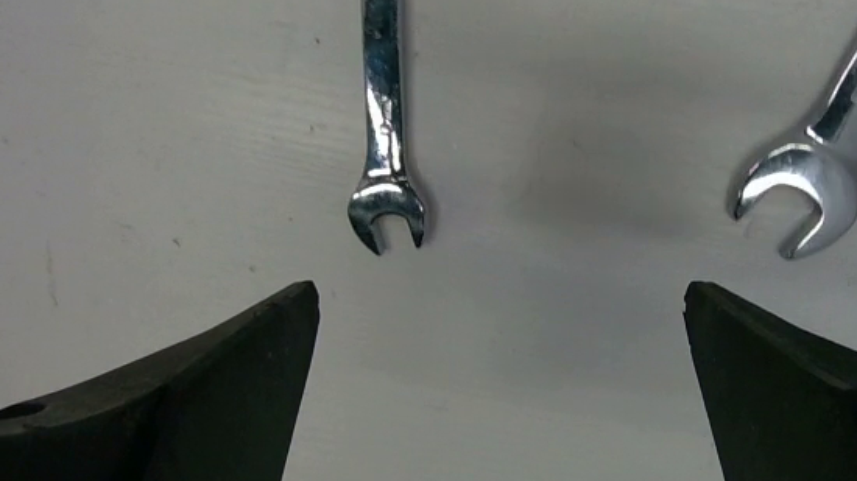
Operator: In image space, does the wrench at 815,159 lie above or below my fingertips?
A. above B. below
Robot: A
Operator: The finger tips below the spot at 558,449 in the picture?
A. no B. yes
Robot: A
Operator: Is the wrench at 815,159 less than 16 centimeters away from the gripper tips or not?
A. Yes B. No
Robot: A
